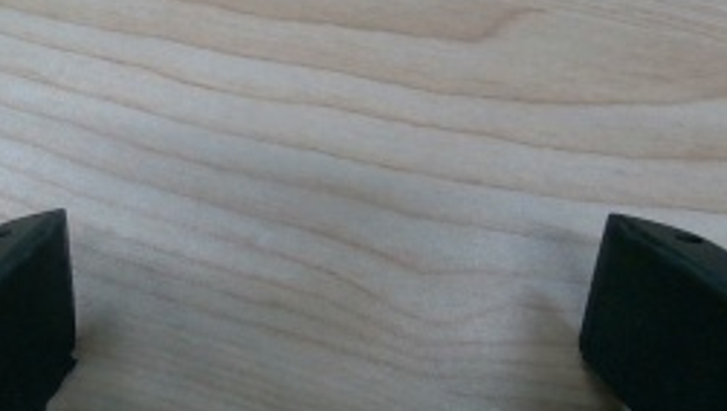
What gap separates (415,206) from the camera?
0.377ft

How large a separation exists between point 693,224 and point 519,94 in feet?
0.126

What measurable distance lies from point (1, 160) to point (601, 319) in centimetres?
10.4

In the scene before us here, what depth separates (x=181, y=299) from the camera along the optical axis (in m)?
0.101

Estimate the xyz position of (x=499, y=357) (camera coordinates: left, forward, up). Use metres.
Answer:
(-0.021, 0.104, -0.024)

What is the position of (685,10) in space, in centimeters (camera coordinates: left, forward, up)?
(-6.8, 14.7, 4.2)

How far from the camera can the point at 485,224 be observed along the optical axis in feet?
0.378

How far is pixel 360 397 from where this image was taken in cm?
9.7

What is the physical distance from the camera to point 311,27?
13.3 centimetres

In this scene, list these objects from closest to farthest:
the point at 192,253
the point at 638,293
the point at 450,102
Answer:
the point at 638,293 → the point at 192,253 → the point at 450,102

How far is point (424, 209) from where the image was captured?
0.115m

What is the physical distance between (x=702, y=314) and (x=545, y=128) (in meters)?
0.058

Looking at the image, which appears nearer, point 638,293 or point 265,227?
point 638,293

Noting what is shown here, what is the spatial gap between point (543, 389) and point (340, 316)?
0.033 metres

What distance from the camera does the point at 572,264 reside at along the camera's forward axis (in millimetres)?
114

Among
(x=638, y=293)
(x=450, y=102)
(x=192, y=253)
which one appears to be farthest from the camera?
(x=450, y=102)

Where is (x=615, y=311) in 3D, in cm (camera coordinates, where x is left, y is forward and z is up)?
(-3.3, 8.8, -1.4)

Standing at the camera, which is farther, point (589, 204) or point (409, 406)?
point (589, 204)

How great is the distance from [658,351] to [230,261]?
0.207 feet

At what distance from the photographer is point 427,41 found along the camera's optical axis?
5.30 inches

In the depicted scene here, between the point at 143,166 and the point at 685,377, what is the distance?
0.088 metres

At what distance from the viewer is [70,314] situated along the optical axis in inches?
3.36
